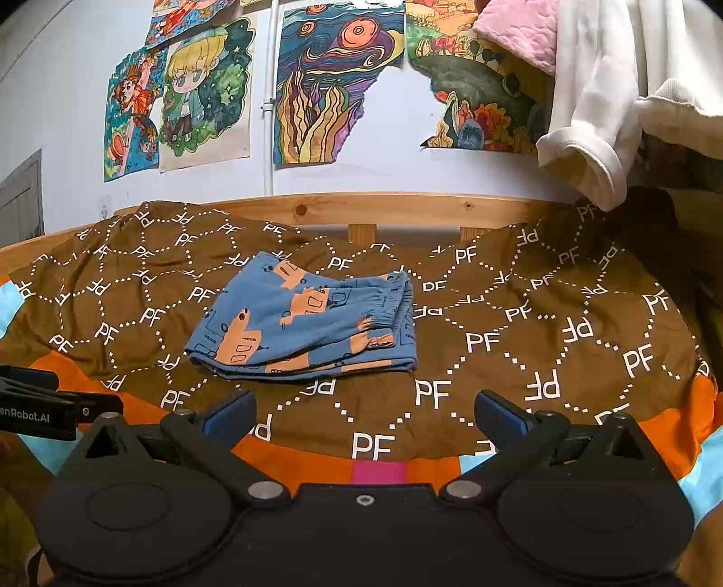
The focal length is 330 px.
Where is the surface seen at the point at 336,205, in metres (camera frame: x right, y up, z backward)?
(-0.050, 0.182, -0.560)

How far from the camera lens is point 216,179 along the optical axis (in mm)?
643

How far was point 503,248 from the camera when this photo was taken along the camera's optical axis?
17.75 inches

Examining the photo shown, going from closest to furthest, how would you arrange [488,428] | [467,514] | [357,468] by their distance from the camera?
[467,514]
[488,428]
[357,468]

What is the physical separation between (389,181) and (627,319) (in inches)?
18.52

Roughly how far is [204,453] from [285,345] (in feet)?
0.826

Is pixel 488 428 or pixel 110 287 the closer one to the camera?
pixel 488 428

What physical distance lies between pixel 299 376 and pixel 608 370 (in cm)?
28.2

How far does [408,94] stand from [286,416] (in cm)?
57.7

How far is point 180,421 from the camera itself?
0.081 metres

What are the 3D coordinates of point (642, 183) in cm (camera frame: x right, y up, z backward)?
(45.0, 20.8, -38.1)

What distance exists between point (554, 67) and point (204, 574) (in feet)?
1.849

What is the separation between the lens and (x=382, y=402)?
28.1cm

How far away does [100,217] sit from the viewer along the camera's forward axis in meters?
0.732

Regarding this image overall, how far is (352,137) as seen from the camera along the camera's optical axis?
0.577 metres

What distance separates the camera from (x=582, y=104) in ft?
0.802

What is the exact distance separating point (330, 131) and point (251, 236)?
259 mm

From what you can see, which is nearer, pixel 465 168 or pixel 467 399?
pixel 467 399

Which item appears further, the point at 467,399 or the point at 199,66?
the point at 199,66

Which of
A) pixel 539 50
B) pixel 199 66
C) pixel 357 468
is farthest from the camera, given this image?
pixel 199 66

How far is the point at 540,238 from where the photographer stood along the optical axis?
41.4cm

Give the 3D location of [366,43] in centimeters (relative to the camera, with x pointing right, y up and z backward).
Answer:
(0.1, 52.2, -50.4)

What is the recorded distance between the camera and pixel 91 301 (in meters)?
0.339
